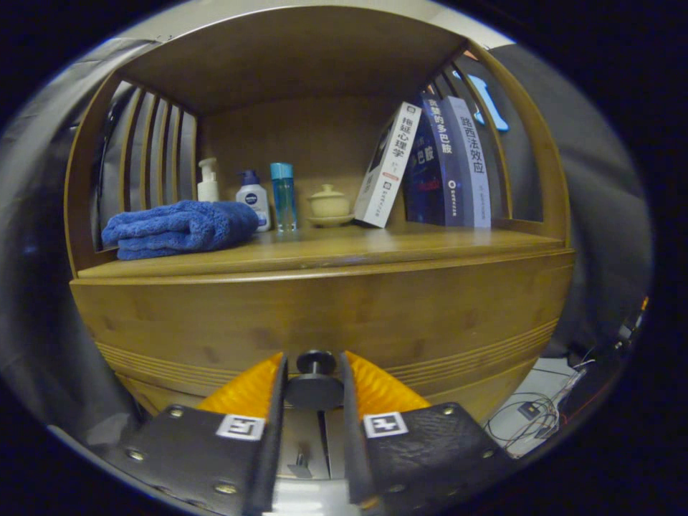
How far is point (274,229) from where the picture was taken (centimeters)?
Its depth is about 45.1 cm.

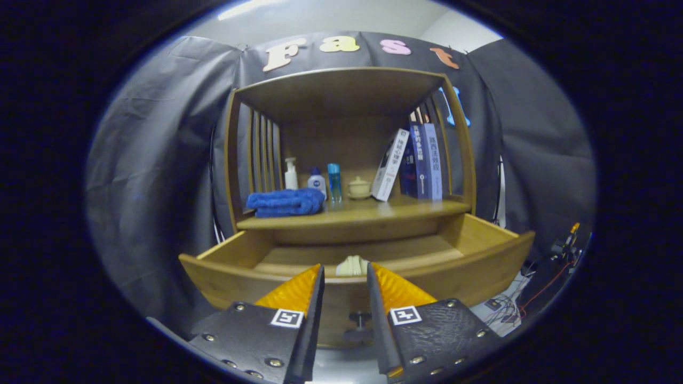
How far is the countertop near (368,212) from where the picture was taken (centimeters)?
Its depth is about 39.0 cm.

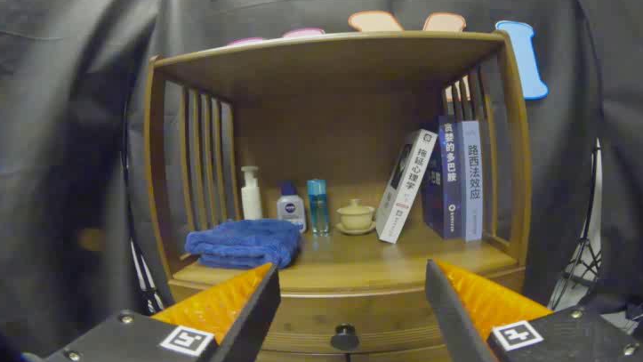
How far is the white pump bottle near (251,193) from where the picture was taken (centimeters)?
Its depth is about 67.3 cm.

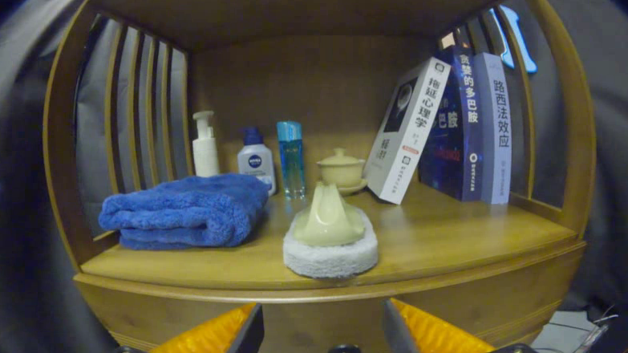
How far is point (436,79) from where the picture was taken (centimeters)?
Its depth is about 32.2 cm.

